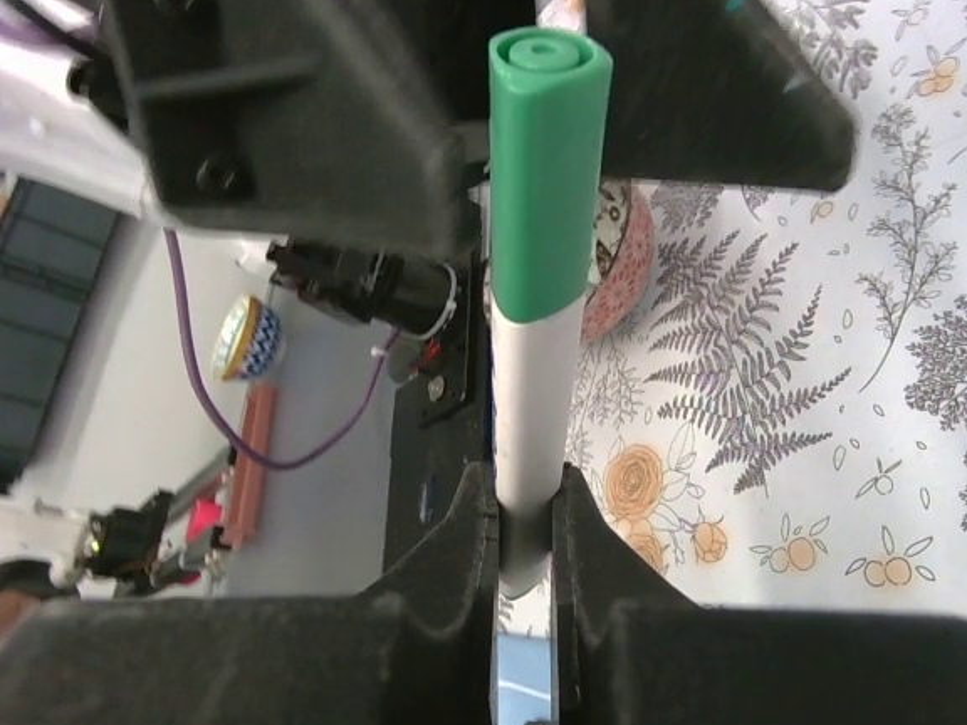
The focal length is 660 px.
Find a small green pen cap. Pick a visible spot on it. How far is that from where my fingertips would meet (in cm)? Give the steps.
Where the fingertips would meet: at (531, 480), depth ≈ 14.9 cm
Small green pen cap: at (549, 76), depth ≈ 6.0 cm
Ahead = object depth - fingertip depth = 6.0 - 14.9 = -8.9 cm
Right of the fingertips ≈ 0.2 cm
Down from the fingertips ≈ -4.8 cm
Straight-line distance = √(ahead² + right² + down²) = √((-8.9)² + 0.2² + (-4.8)²) = 10.1 cm
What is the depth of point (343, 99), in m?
0.087
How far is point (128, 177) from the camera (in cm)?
39.1
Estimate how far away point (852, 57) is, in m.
0.315
